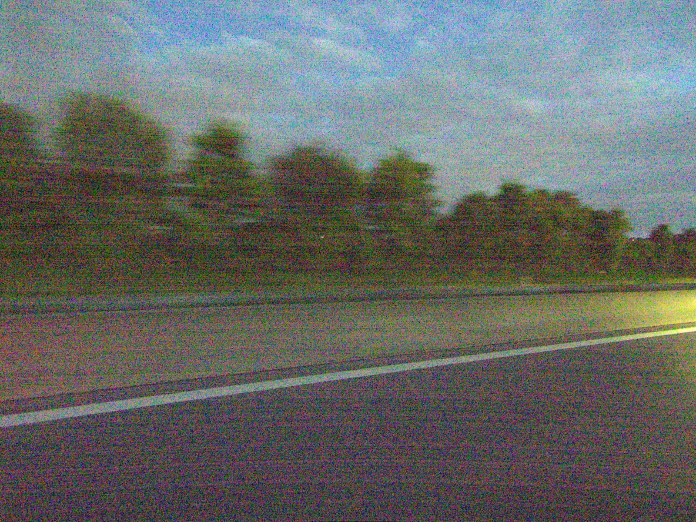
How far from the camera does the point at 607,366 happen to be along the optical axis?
19.8ft

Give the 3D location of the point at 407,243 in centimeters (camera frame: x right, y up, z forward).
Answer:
(499, 143, 3568)

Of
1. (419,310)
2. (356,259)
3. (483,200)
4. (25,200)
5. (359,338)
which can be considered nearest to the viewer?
(359,338)

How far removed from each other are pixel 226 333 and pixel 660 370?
600cm

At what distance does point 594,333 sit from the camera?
871 cm

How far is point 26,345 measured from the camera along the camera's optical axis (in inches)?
180

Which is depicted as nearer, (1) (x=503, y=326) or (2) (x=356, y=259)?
(1) (x=503, y=326)

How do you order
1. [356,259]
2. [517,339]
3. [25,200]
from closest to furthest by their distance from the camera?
[517,339], [25,200], [356,259]

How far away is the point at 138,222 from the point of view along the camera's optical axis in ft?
91.0

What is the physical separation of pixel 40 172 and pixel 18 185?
1310mm

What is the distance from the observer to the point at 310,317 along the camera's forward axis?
6.14 meters

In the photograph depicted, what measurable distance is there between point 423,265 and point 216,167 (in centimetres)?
1887

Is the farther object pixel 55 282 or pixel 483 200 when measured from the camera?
pixel 483 200

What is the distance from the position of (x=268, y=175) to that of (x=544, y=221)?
27.4 m

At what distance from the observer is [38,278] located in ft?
79.4

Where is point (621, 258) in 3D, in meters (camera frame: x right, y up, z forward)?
(33.55, 0.36, 51.19)

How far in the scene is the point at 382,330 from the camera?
6639 mm

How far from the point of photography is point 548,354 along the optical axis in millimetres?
6690

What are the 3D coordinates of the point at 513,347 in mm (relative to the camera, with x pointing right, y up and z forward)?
(2831, -1417, 7168)

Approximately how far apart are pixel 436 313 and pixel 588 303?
4291mm

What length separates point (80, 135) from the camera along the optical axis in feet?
17.8

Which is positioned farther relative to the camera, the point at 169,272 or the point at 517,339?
the point at 169,272

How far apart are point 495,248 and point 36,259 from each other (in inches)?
1404
